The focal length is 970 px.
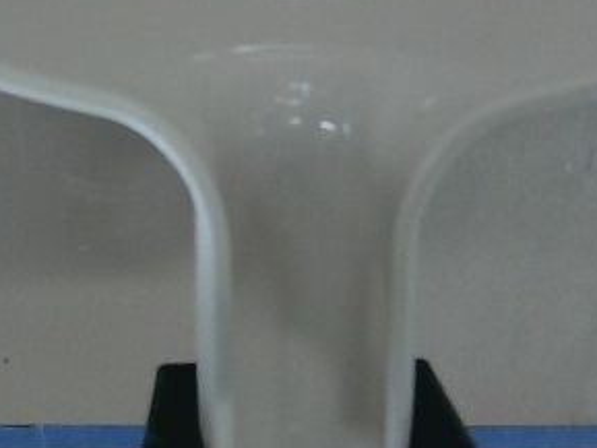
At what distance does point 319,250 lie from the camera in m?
0.149

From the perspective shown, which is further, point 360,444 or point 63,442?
point 63,442

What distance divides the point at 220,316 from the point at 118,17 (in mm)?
57

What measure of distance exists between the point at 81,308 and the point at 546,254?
12.1 centimetres

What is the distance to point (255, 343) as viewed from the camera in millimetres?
147

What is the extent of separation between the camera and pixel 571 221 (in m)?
0.250

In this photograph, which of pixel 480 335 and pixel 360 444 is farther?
pixel 480 335

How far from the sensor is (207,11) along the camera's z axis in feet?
0.560

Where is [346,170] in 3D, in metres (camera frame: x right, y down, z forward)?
(0.007, -0.008, 0.150)

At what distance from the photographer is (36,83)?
140 millimetres

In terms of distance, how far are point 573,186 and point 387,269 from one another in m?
0.110

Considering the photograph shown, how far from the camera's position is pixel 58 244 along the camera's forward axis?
0.790 feet

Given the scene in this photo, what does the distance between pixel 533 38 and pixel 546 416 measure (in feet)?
0.516

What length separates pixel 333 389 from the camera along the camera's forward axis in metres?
0.149

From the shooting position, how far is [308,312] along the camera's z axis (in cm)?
14.9

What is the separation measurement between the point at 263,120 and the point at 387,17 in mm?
35

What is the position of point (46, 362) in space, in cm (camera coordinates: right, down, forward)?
(-6.8, 3.8, 26.0)

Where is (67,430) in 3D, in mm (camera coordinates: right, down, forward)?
(-66, 59, 274)

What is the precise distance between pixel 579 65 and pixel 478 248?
0.356 ft

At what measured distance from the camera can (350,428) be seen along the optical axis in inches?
5.85
